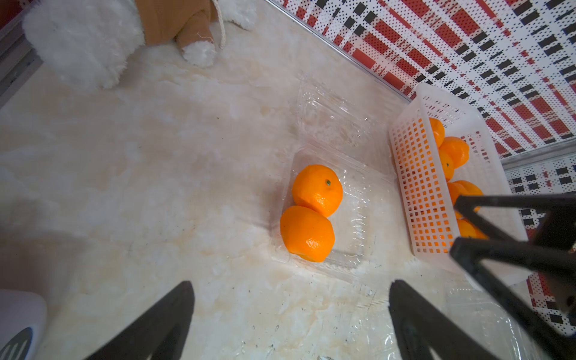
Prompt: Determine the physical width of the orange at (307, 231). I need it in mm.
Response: roughly 74mm

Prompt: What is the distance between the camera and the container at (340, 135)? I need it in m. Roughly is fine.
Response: That's 0.40m.

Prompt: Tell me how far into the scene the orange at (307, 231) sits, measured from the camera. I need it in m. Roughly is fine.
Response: I'd estimate 0.24m.

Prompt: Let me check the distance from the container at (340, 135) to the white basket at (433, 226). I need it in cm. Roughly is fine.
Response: My estimate is 22cm.

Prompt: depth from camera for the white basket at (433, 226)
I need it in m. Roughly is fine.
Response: Somewhere near 0.35m.

